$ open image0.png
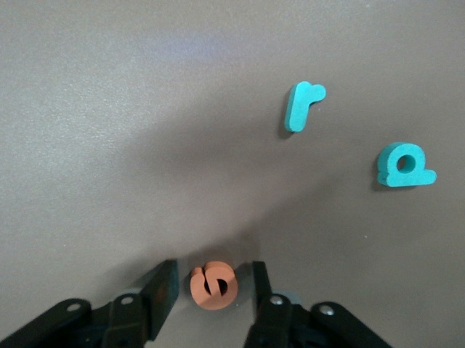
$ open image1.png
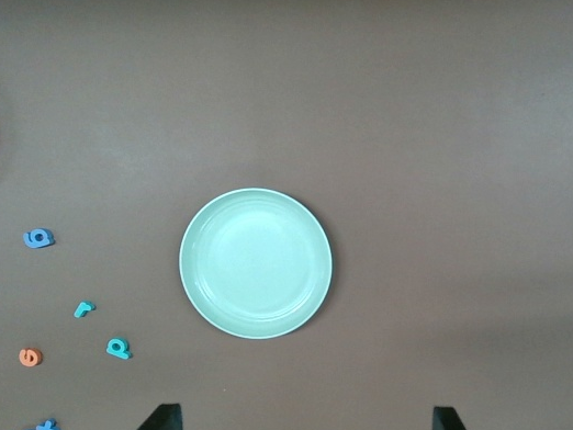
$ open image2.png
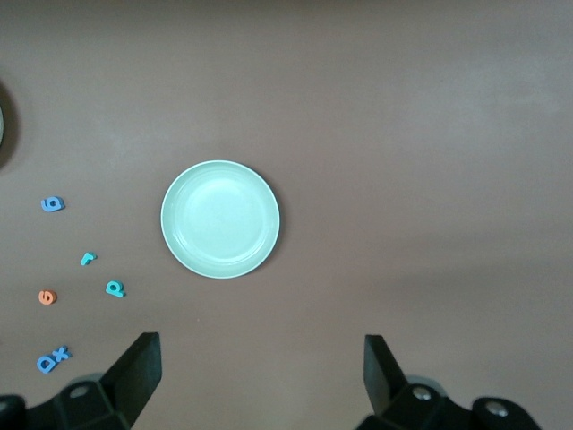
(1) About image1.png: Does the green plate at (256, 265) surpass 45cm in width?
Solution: no
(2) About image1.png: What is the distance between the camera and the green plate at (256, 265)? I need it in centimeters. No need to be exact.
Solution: About 57cm from the camera.
